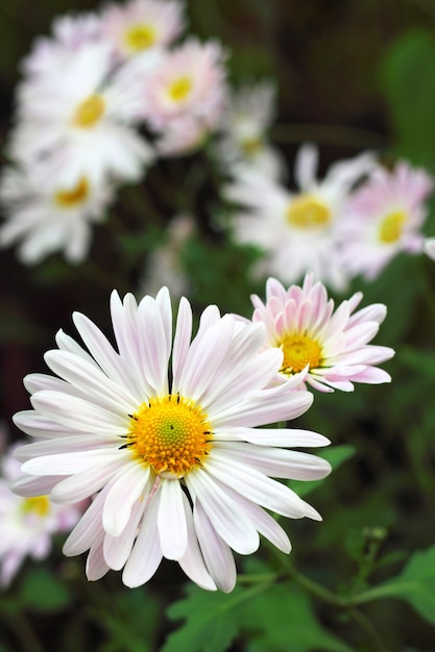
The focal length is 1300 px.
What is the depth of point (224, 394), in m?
0.263
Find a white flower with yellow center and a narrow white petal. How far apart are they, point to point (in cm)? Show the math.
White flower with yellow center: pixel (167, 442), depth ≈ 26.3 cm
Narrow white petal: pixel (215, 551), depth ≈ 24.7 cm
Gap across the image ≈ 2.2 cm
Depth gap = 26.3 − 24.7 = 1.6 cm
Distance = √(gap across the image² + depth gap²) = √(2.2² + 1.6²) = 2.7 cm
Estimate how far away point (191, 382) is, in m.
0.264
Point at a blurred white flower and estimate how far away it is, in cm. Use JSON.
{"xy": [297, 217], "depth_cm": 49.2}
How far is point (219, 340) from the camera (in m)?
0.252
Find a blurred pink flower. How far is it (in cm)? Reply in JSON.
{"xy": [322, 335], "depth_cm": 27.1}
